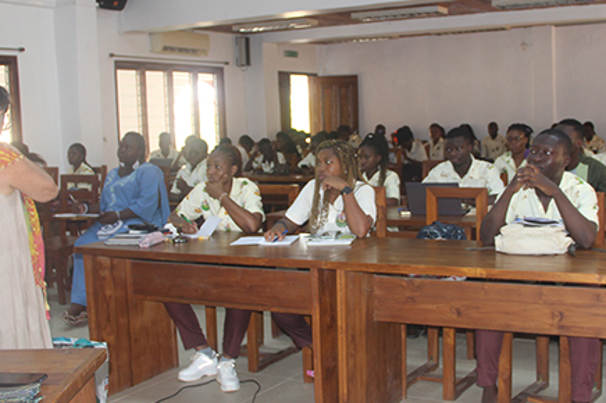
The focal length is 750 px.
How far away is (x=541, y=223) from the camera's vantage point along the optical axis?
9.65 feet

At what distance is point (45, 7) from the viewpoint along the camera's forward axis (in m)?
9.18

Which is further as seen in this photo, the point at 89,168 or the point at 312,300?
the point at 89,168

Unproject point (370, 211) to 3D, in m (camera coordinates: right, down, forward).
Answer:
(0.33, 0.05, 3.67)

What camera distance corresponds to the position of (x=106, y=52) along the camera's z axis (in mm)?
10032

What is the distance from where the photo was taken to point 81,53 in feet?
30.0

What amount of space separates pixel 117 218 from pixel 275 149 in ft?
17.8

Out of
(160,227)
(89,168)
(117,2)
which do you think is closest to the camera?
(160,227)

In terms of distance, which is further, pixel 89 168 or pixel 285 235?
pixel 89 168

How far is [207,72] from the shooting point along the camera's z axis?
11.6 m

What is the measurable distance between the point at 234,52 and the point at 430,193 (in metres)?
8.66

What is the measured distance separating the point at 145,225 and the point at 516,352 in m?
2.17

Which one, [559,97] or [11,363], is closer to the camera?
[11,363]

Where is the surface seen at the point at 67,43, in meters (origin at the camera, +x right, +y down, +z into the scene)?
(-2.82, -1.89, 9.19)

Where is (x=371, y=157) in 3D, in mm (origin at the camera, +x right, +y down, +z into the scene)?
(513, -325, 5527)

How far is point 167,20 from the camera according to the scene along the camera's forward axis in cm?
965

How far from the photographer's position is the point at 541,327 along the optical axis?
8.89ft

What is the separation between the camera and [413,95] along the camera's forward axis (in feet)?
42.9

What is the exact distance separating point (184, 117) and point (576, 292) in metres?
9.22

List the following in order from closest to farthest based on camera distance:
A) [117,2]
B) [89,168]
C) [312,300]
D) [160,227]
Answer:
[312,300], [160,227], [89,168], [117,2]

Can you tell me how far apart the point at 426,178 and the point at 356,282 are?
2794 mm

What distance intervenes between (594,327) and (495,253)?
504mm

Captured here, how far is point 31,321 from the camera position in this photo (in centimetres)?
253
